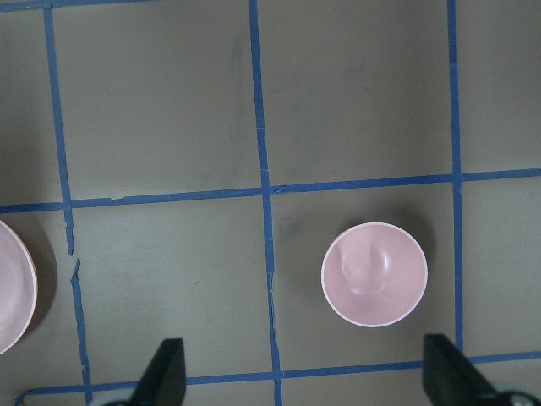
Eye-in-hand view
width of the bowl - 0.117 metres
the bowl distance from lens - 0.480 metres
